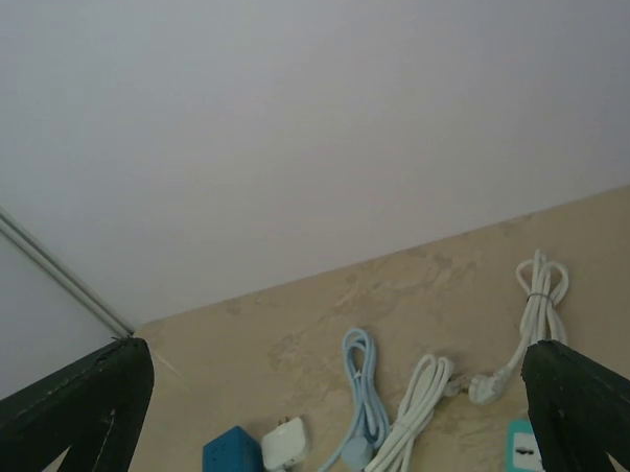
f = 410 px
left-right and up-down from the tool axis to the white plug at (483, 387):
169 mm to the right, 312 mm down.
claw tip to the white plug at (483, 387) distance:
446 mm.
